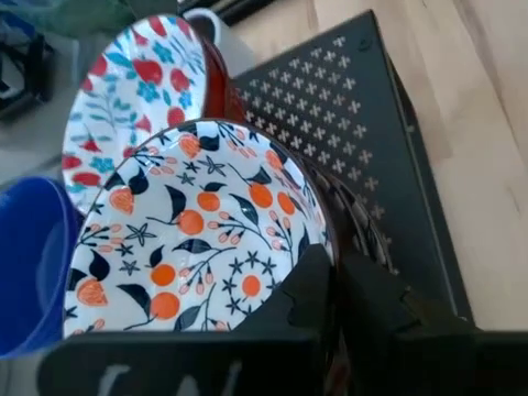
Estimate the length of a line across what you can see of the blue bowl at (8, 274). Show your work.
Physical size ≈ 11.8 cm
Edge pixels: (4, 357), (36, 176)
Size in pixels = √((36 − 4)² + (357 − 176)²) = 184 px
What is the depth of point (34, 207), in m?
0.27
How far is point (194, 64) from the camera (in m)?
0.21
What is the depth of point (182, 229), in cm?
16.6
